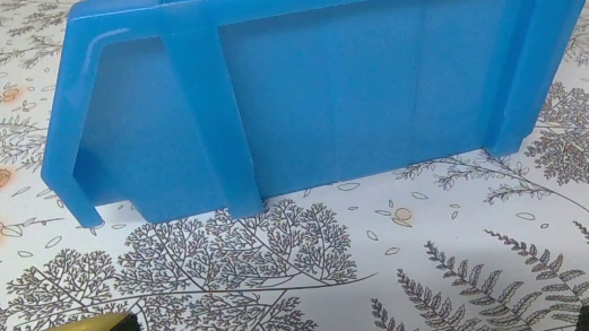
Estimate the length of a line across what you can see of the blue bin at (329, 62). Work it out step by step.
Actual size ≈ 19.3 cm
Edge pixels: (61, 59), (560, 59)
Size in the image = 560 − 61 = 499 px
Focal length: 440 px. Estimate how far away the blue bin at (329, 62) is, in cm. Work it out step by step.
Distance = focal length × actual size / size in the image = 440 × 19.3 / 499 = 17.0 cm
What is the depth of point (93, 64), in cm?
13.6
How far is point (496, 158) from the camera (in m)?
0.238
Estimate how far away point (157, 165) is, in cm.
18.1
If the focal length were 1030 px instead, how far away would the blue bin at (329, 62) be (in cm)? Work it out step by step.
Distance = focal length × actual size / size in the image = 1030 × 19.3 / 499 = 39.8 cm
